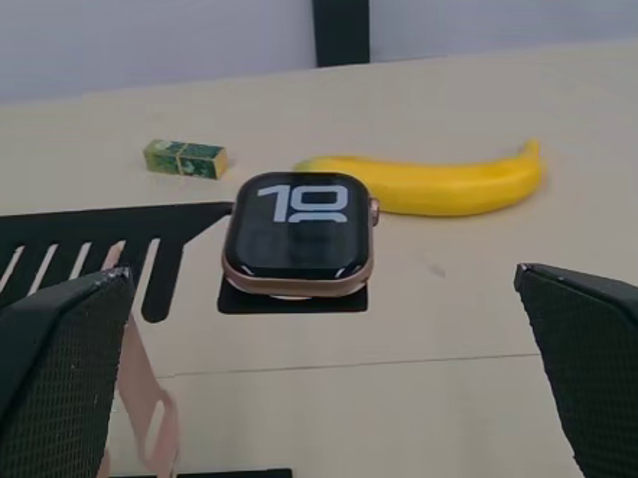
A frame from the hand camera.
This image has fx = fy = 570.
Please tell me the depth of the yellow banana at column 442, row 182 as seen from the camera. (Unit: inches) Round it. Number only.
16
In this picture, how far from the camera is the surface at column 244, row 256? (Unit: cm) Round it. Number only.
14
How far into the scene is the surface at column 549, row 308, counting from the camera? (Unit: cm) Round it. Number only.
10
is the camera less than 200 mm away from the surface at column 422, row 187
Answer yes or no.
no
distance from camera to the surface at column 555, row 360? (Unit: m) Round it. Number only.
0.10
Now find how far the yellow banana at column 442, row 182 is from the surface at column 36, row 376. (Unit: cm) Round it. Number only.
36
